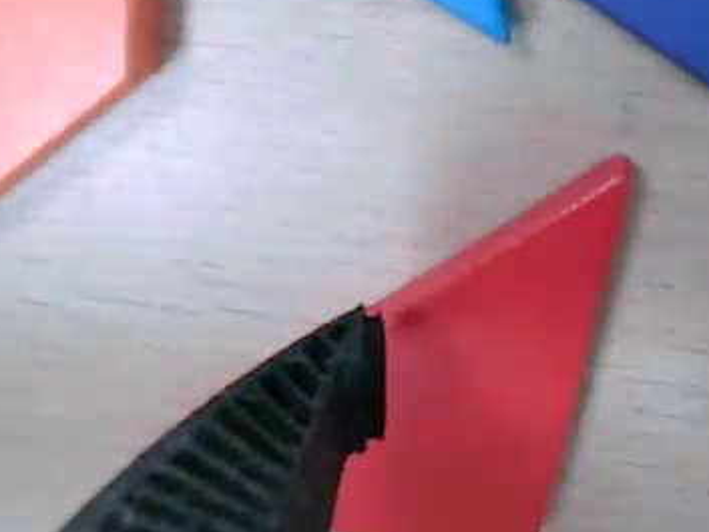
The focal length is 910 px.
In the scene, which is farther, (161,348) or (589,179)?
(161,348)

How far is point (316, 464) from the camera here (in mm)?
107

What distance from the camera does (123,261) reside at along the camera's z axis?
5.70 inches

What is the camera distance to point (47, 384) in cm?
15.9

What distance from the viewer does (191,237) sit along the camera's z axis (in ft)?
0.461

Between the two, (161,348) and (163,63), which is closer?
(163,63)

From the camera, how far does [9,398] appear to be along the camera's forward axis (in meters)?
0.162

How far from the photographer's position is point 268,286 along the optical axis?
142 mm

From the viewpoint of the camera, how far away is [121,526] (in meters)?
0.094

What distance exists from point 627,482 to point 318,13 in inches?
3.47

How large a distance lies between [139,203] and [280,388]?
4.2cm

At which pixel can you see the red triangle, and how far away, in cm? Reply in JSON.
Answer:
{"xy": [481, 388], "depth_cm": 13.8}

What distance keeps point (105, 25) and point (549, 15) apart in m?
0.057

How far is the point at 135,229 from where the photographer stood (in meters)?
0.142

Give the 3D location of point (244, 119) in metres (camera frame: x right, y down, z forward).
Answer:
(-0.016, -0.021, 0.130)

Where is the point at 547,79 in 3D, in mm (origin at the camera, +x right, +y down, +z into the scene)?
(26, -25, 119)

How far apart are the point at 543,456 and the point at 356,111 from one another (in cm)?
6.1

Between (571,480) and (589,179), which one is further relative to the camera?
(571,480)
